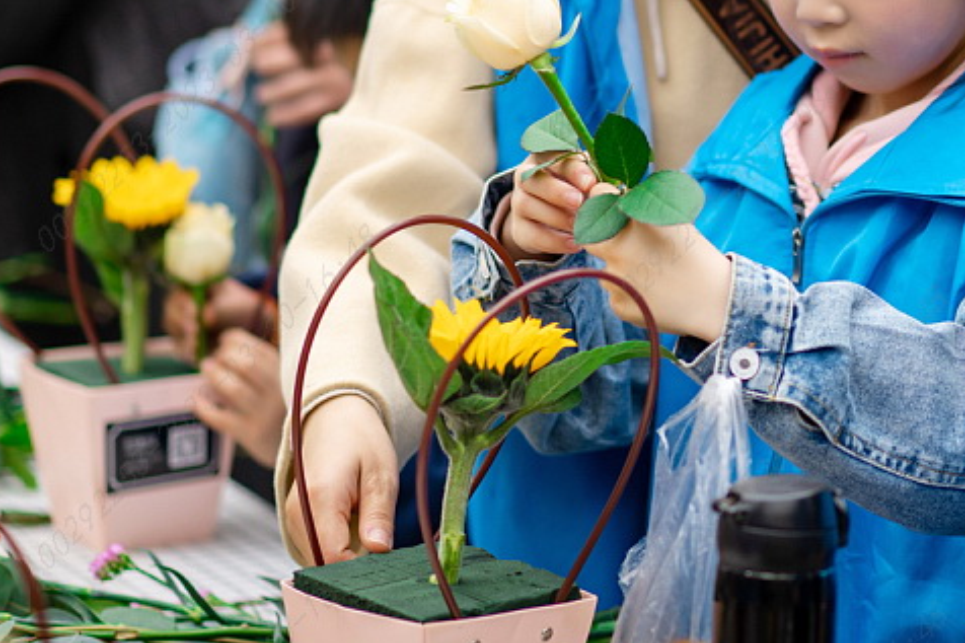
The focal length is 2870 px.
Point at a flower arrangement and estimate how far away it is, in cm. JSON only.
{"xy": [479, 382], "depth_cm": 135.5}
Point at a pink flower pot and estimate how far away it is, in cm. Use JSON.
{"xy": [124, 455], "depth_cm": 179.9}
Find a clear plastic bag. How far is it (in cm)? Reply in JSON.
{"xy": [678, 560], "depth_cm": 134.3}
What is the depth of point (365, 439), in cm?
149.8
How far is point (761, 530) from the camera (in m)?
1.210
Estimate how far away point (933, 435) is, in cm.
138.4
